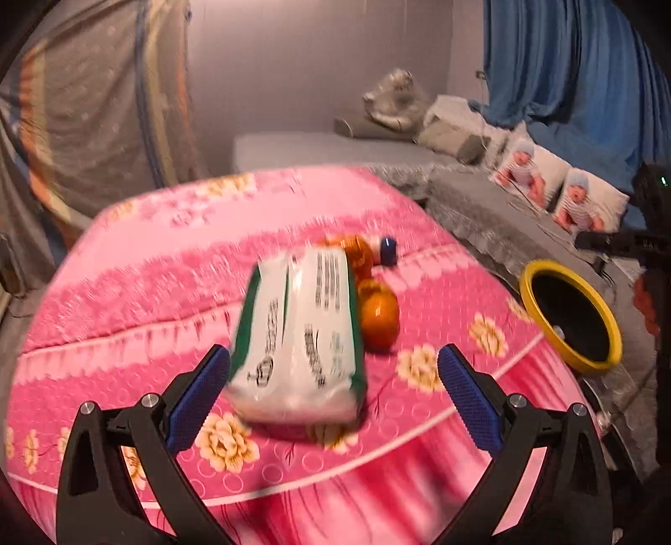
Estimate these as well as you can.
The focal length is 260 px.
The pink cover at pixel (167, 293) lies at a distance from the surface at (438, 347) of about 301 mm.
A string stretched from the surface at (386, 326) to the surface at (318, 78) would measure 2003 mm.
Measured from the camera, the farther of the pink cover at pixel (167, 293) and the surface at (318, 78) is the surface at (318, 78).
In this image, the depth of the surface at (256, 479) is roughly 126 mm.
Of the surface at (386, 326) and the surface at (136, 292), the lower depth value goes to the surface at (386, 326).
